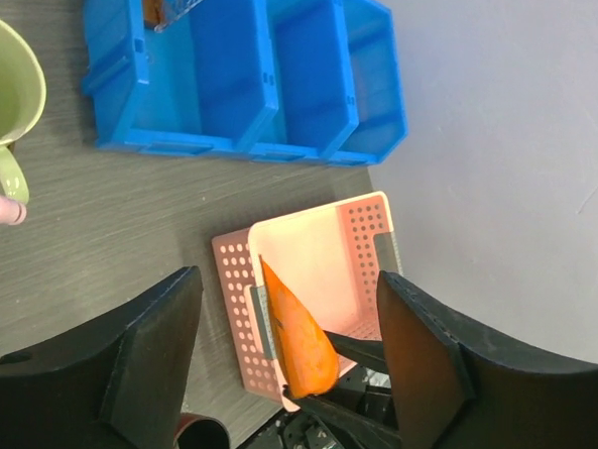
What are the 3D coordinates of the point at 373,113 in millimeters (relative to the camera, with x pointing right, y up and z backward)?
(120, 179, -703)

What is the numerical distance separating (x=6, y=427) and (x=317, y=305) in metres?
0.603

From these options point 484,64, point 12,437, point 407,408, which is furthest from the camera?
point 484,64

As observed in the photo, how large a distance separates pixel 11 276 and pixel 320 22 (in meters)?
0.471

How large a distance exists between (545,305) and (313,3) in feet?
1.935

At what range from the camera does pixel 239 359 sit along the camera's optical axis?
1.705 feet

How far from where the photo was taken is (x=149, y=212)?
18.17 inches

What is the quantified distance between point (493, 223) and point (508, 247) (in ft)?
0.152

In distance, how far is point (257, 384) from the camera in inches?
19.79

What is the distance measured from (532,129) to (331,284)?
1.253 ft

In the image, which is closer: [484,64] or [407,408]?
[407,408]

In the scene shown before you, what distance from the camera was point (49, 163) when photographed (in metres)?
0.391

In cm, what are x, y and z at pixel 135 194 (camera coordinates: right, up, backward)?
(-17.0, 3.1, -45.1)

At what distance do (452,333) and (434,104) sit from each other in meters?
0.710

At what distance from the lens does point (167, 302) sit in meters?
0.108

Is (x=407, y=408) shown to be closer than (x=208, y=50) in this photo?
Yes

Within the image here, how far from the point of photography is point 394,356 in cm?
11.7

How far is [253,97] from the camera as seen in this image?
1.501 feet

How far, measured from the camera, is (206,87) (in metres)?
0.505

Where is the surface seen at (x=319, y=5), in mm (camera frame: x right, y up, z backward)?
(27, 294, -582)

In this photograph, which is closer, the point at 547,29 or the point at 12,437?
the point at 12,437

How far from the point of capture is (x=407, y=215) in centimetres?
81.5

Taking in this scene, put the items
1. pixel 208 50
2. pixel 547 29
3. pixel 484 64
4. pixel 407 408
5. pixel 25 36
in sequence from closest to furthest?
pixel 407 408 < pixel 25 36 < pixel 208 50 < pixel 547 29 < pixel 484 64
